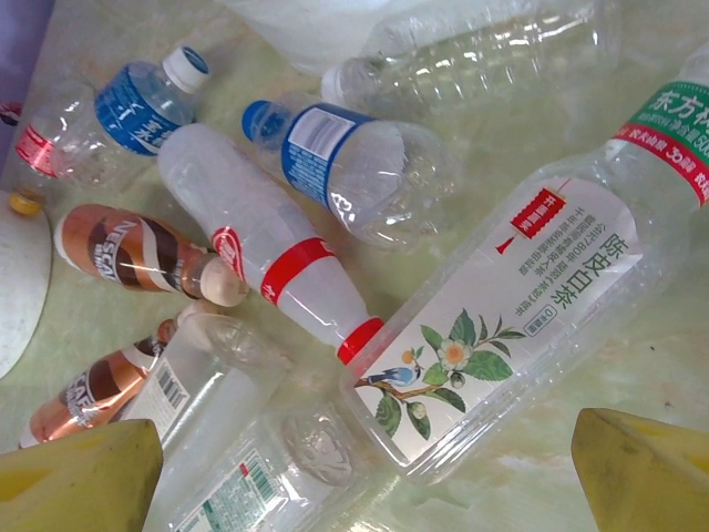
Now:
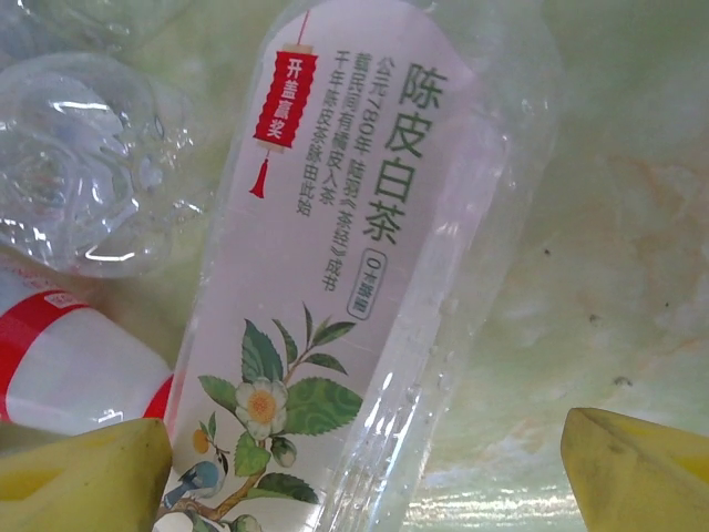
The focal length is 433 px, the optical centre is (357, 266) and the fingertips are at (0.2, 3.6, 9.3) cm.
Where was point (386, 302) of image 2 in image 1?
[546, 333]
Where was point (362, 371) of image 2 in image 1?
[519, 360]
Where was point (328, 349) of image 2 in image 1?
[504, 342]
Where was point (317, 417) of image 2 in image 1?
[484, 371]
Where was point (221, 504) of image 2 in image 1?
[406, 392]
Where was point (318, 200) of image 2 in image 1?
[533, 270]
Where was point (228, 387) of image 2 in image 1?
[438, 337]
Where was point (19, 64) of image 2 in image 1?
[394, 124]
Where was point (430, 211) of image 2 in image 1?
[590, 302]
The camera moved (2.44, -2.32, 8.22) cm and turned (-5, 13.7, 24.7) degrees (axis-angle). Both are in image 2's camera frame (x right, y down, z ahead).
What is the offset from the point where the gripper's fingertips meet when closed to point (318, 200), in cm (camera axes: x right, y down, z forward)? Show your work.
Same point in image 1: (533, 270)
Lens distortion: small
Without the rotation = (533, 270) rotated by (5, -13.7, -24.7) degrees = (404, 185)
Parallax in x = 404 - 318 = 86 px
Pixels from centre = 404 - 357 = 47 px
Depth = (focal length · move right - pixels from centre · move ahead) / parallax = (433 · 2.44 - 47 · 8.22) / 86 = (1056.52 - 386.34) / 86 = 670.18 / 86 = 7.8 cm
Right of the camera = (x - centre x) · depth / focal length = (318 - 357) · 7.8 / 433 = -0.7 cm
Down from the camera = (y - centre y) · depth / focal length = (200 - 266) · 7.8 / 433 = -1.2 cm
From the fingertips = (right, down, depth) - fingertips = (-0.7, -1.2, 7.8) - (0.2, 3.6, 9.3) = (-0.9, -4.8, -1.5) cm
Between the fingers? no
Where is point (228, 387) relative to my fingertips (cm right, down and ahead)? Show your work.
Same point in image 1: (438, 337)
Lens distortion: small
Without the rotation = (438, 337) rotated by (5, -13.7, -24.7) degrees = (350, 281)
Parallax in x = 350 - 228 = 122 px
Pixels from centre = 350 - 357 = -7 px
Depth = (focal length · move right - pixels from centre · move ahead) / parallax = (433 · 2.44 - (-7) · 8.22) / 122 = (1056.52 - (-57.54)) / 122 = 1114.06 / 122 = 9.1 cm
Right of the camera = (x - centre x) · depth / focal length = (228 - 357) · 9.1 / 433 = -2.7 cm
Down from the camera = (y - centre y) · depth / focal length = (387 - 266) · 9.1 / 433 = 2.5 cm
From the fingertips = (right, down, depth) - fingertips = (-2.7, 2.5, 9.1) - (0.2, 3.6, 9.3) = (-2.9, -1.1, -0.2) cm
Between the fingers? maybe
